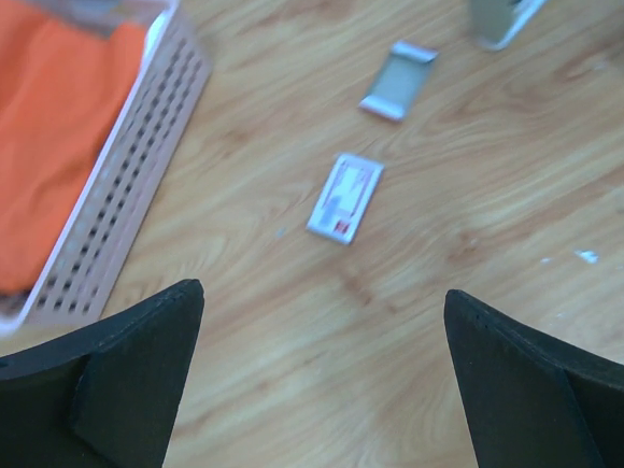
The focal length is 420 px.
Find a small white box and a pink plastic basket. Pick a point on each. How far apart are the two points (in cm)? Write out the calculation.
Small white box: pixel (353, 179), depth ≈ 34.0 cm
Pink plastic basket: pixel (71, 292), depth ≈ 32.6 cm
Offset in the image plane ≈ 23.9 cm
Depth offset = 34.0 - 32.6 = 1.4 cm
Distance = sqrt(offset in the image plane^2 + depth offset^2) = sqrt(23.9^2 + 1.4^2) = 23.9 cm
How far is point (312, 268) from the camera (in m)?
0.341
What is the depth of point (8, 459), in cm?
6.3
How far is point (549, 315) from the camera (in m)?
0.294
